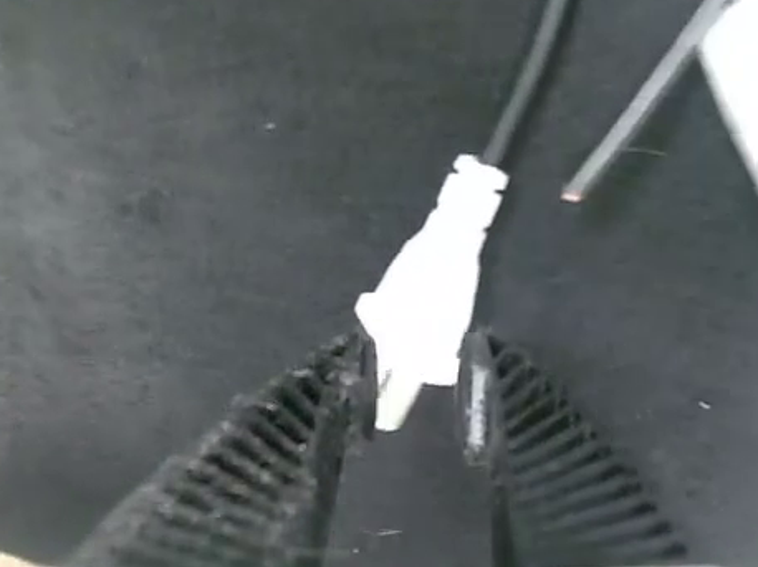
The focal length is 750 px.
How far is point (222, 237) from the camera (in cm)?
14.7
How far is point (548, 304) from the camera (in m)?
0.150
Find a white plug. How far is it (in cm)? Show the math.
Location: (417, 311)
Endpoints: (384, 428), (449, 175)
Size in pixels = √((449 − 384)² + (428 − 175)²) = 261 px
True size ≈ 4.8 cm
Distance = focal length × true size ÷ size in pixels = 750 × 4.8 ÷ 261 = 13.8 cm
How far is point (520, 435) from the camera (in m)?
0.103
